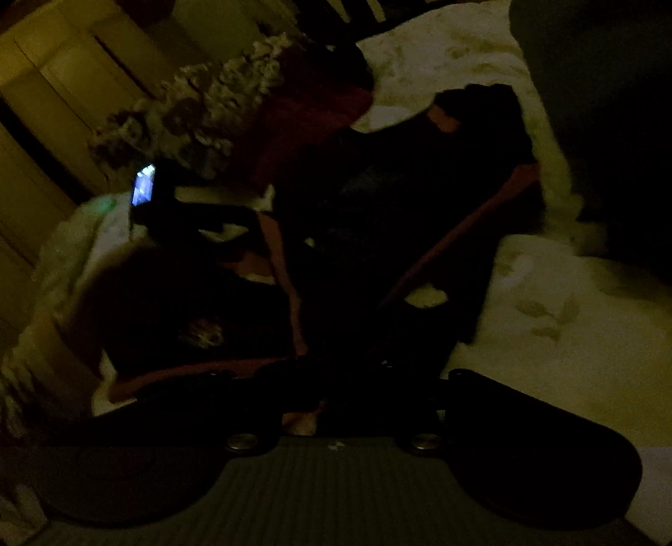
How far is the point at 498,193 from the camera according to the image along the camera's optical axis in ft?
0.648

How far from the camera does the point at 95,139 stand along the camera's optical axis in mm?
438

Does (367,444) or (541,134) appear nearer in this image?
(367,444)

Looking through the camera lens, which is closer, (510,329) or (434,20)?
(510,329)

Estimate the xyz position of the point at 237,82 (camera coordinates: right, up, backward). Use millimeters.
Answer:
(-208, 406, -535)

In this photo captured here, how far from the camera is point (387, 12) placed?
142.9cm

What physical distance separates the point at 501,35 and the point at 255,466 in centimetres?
67.6

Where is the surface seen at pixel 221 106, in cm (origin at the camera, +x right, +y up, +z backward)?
(-23.3, 34.7, -53.1)

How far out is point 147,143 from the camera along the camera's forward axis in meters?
0.466

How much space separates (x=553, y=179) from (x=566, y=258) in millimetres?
83

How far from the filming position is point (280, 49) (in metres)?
0.508

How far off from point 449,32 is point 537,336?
78.4 centimetres

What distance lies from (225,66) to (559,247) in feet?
2.304

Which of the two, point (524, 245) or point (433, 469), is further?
point (524, 245)

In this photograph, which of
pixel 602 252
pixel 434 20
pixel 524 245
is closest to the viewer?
pixel 602 252

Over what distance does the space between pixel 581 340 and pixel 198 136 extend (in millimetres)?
621

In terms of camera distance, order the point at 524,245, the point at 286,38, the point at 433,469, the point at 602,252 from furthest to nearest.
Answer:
the point at 286,38
the point at 524,245
the point at 602,252
the point at 433,469

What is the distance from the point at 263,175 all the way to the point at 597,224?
0.556 m

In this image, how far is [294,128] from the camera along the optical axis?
1.754ft

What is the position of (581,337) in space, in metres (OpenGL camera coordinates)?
(0.130, -0.032, -0.126)

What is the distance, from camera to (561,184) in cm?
19.0

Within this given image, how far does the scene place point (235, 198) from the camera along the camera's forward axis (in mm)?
577

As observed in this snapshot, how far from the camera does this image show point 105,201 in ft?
1.406
